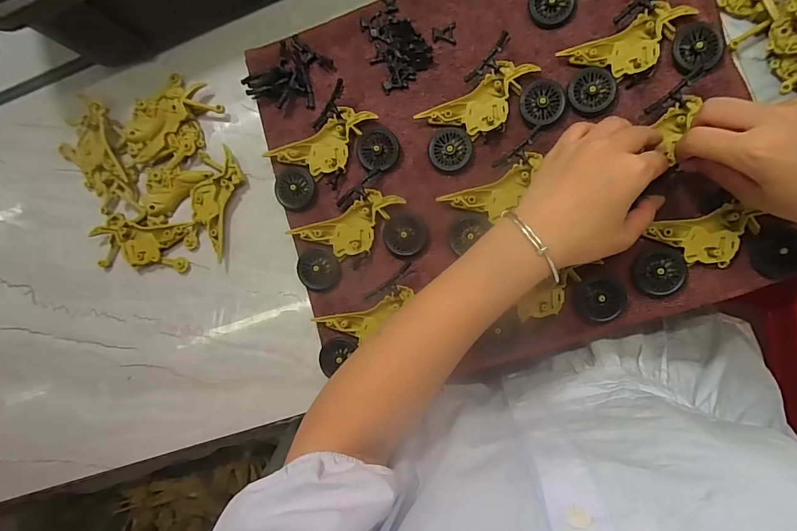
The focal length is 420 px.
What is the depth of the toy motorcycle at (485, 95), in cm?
34.7
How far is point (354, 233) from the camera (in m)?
0.35
